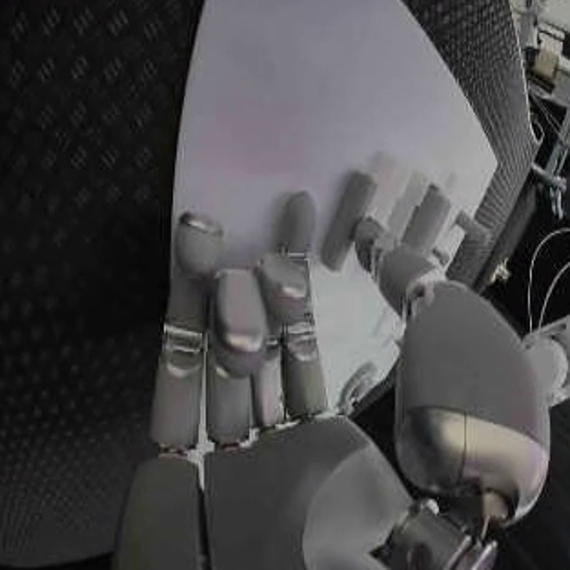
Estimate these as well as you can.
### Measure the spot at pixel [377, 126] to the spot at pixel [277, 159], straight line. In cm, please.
Approximately 6.3 cm

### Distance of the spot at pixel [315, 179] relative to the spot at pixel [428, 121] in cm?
Approximately 9.8 cm

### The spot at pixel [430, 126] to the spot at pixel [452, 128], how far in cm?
Approximately 3.7 cm

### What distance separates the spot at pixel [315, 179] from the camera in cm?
Approximately 12.1 cm

